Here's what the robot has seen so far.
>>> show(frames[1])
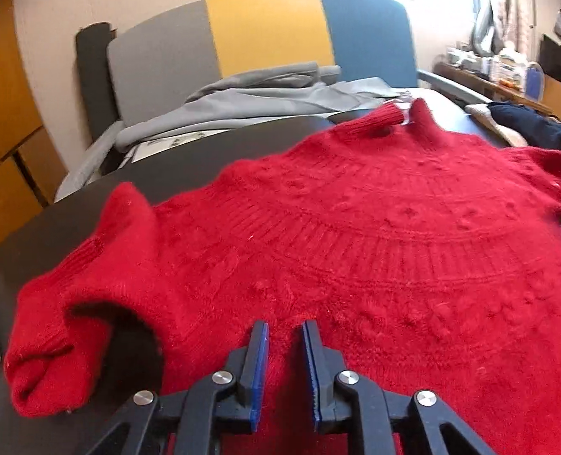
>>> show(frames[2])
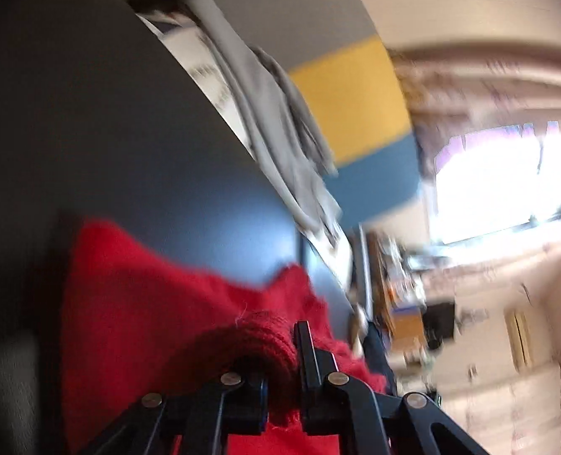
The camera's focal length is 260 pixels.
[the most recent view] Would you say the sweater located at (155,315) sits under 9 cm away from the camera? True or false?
False.
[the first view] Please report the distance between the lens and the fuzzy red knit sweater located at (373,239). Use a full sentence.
The fuzzy red knit sweater located at (373,239) sits about 15.5 cm away.
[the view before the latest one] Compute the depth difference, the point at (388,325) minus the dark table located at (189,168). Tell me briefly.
-19.8 cm, approximately.
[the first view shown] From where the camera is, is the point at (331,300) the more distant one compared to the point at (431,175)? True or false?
False.
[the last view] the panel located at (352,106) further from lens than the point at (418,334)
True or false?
False.
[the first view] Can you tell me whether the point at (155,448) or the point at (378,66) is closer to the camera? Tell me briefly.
the point at (155,448)
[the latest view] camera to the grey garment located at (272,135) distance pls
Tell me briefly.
It's about 60.6 cm away.
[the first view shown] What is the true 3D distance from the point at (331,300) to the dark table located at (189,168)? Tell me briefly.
Straight line: 25.9 cm.
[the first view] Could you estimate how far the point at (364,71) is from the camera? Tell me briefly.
83.8 cm, roughly.
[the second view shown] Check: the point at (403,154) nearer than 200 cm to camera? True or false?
True.
